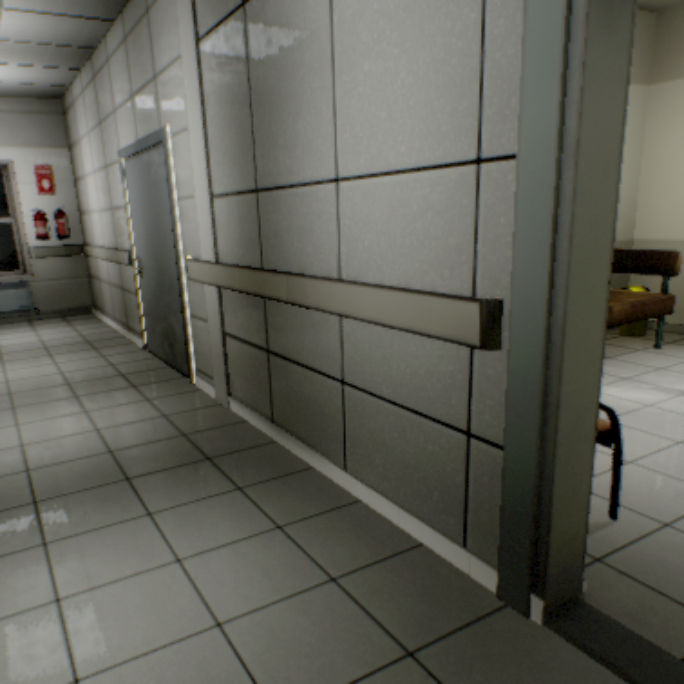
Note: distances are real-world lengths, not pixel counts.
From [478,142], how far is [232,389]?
296 centimetres

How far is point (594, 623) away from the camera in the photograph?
6.63 ft

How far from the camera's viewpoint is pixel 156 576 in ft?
7.80

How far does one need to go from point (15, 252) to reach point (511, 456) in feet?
30.1

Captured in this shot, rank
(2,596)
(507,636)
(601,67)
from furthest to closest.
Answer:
1. (2,596)
2. (507,636)
3. (601,67)

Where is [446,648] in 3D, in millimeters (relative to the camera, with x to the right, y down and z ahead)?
(355, 1061, 1944)

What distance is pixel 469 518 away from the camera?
2.33 m

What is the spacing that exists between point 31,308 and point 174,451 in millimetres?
6627

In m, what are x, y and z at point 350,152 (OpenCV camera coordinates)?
(0.03, -0.84, 2.68)

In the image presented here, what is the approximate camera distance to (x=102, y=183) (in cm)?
738

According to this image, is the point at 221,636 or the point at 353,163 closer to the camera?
the point at 221,636

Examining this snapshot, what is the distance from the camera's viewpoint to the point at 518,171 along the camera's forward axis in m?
1.87

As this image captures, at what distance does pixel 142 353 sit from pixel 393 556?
483cm

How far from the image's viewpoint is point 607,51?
5.62 ft

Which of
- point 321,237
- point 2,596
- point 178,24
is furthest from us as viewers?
point 178,24

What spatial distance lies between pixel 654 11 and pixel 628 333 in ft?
10.9

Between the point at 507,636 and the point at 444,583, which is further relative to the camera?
the point at 444,583

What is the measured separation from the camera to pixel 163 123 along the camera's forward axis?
489 cm

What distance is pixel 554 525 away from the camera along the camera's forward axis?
78.2 inches

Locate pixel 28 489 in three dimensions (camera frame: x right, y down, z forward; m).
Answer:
(-1.82, 0.86, 3.22)

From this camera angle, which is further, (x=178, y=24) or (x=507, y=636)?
(x=178, y=24)

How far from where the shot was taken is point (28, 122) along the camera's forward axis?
873cm

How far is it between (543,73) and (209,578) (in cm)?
219
